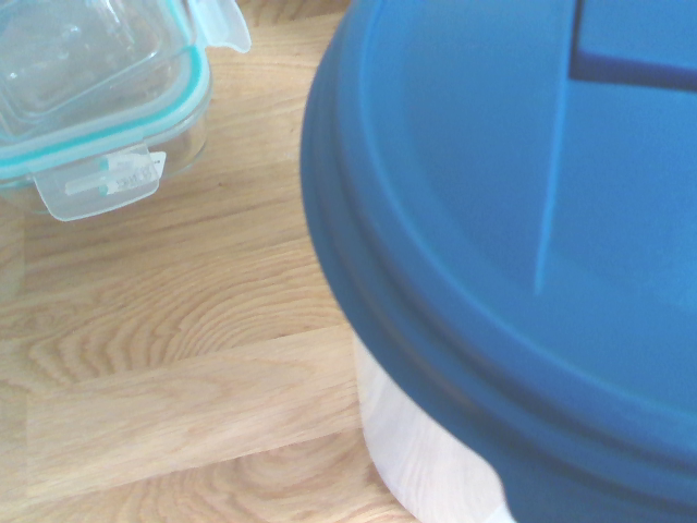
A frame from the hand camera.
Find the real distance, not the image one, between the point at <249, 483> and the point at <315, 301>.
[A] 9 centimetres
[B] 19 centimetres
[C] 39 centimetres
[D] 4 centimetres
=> A
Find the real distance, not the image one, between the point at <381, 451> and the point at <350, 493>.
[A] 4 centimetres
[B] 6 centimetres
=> A
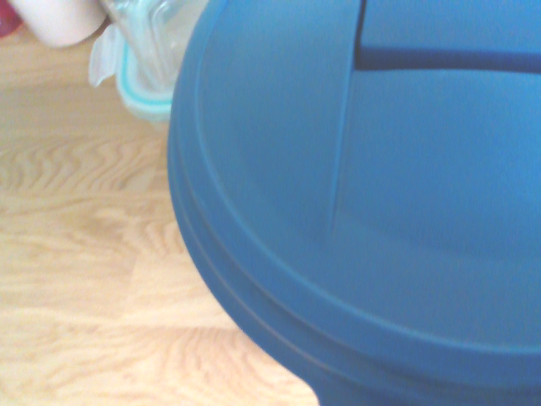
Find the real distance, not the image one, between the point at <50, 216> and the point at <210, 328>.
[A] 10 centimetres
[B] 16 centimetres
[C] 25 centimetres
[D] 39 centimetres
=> B
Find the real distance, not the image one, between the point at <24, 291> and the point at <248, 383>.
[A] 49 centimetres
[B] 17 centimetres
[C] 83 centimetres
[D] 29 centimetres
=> B
